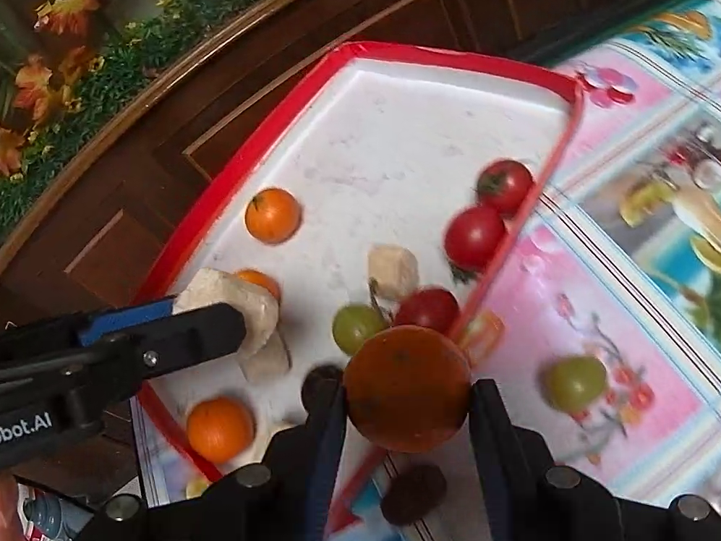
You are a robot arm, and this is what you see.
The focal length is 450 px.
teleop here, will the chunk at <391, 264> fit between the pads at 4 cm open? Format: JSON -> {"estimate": true}
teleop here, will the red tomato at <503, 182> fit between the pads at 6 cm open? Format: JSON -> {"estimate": true}
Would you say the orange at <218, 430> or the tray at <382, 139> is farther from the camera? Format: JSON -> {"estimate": "tray"}
